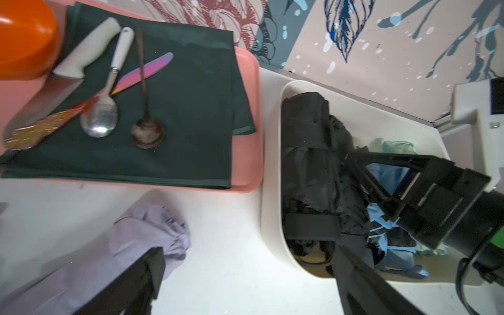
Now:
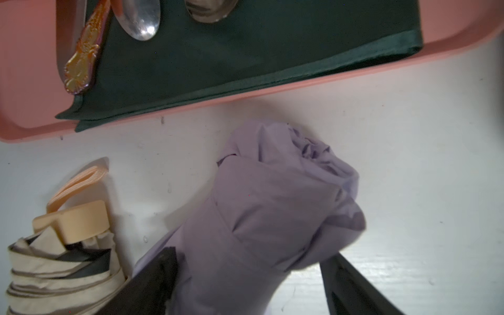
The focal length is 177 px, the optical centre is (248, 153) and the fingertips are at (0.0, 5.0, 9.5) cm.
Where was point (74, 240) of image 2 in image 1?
out of view
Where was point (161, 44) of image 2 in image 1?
[104, 142]
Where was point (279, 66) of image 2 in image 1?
[170, 176]
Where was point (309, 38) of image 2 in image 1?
[188, 168]
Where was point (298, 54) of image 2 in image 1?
[181, 174]
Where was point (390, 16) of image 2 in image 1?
[222, 171]
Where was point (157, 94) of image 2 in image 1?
[87, 169]
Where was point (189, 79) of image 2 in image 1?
[115, 167]
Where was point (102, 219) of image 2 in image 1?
out of view
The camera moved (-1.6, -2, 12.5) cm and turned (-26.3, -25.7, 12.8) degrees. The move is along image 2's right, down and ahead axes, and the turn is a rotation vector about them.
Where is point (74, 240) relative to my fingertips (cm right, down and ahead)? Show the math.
Match in image 1: out of view, so can't triangulate
Depth ≈ 12.4 cm
Right of the camera ≈ -12.2 cm
Down from the camera ≈ 5.7 cm
From the fingertips = (right, down, depth) - fingertips = (-12.2, 5.7, 12.4) - (0.0, 5.0, 9.5) = (-12.2, 0.7, 2.9) cm
Between the fingers? no
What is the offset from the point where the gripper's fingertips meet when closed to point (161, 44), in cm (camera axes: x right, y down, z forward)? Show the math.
Match in image 1: (104, 142)
Lens distortion: small, but non-square pixels can throw off triangulation
Depth ≈ 13.0 cm
Right of the camera ≈ -6.4 cm
Down from the camera ≈ -7.5 cm
From the fingertips = (right, down, depth) - fingertips = (-6.4, -7.5, 13.0) - (0.0, 5.0, 9.5) = (-6.4, -12.5, 3.5) cm
Between the fingers? no
